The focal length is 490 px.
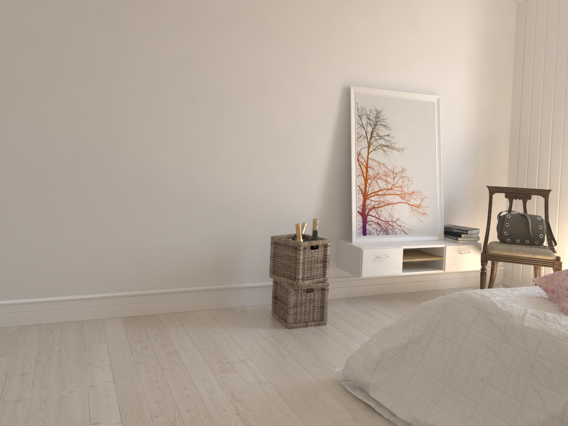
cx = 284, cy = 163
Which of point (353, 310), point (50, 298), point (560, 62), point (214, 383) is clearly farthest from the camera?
point (560, 62)

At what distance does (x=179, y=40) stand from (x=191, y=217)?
1159 millimetres

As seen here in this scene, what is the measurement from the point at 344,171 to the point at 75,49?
2.02 meters

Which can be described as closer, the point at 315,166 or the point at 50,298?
the point at 50,298

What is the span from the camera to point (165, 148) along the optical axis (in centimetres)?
316

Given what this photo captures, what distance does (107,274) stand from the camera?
9.99 feet

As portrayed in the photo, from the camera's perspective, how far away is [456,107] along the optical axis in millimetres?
4122

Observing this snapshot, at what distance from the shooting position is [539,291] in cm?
221

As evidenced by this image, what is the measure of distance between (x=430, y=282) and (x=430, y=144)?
1143 millimetres

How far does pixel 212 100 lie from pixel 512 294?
6.95 ft

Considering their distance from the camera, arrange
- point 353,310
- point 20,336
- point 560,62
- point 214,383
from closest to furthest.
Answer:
point 214,383
point 20,336
point 353,310
point 560,62

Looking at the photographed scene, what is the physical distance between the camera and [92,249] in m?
3.01

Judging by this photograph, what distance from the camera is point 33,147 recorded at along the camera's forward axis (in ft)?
9.37

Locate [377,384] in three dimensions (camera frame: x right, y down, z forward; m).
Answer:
(0.40, 0.96, 2.12)

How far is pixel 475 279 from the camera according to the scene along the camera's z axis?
4.25m

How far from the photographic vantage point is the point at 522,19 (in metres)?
4.30

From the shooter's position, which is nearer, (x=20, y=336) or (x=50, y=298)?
(x=20, y=336)

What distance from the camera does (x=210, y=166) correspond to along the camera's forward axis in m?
3.29

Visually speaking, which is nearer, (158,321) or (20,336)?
(20,336)

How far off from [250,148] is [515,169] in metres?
2.46

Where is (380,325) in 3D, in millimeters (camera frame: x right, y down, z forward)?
(619, 1039, 3147)

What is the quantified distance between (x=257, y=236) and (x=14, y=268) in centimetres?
150

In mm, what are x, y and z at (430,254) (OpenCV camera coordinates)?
(1128, 703, 3777)
